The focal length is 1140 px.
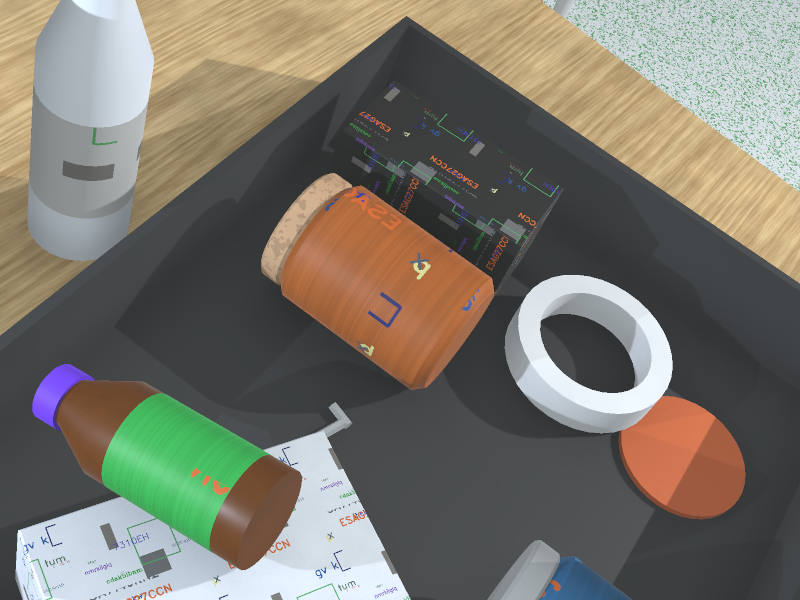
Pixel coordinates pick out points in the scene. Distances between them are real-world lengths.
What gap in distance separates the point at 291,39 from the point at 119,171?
0.264 meters

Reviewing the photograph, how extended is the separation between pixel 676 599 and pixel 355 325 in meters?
0.244

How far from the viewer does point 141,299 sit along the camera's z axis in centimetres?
66.8

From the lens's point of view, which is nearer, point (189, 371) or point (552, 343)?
point (189, 371)

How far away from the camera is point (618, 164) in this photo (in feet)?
2.486

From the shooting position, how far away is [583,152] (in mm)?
764

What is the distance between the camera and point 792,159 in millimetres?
2396

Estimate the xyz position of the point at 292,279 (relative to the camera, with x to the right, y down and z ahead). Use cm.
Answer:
(-6.2, -1.2, 65.7)

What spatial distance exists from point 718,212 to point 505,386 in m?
0.270

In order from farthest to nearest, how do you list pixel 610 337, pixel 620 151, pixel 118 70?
pixel 620 151 → pixel 610 337 → pixel 118 70

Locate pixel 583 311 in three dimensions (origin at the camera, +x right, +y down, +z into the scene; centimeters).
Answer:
(12.2, 0.8, 75.7)

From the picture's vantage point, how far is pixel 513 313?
0.751m

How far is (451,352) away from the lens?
2.217 feet

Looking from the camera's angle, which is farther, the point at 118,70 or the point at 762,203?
the point at 762,203

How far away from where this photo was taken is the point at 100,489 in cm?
59.7

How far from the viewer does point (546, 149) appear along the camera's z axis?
780mm

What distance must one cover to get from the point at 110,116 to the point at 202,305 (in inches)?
5.49
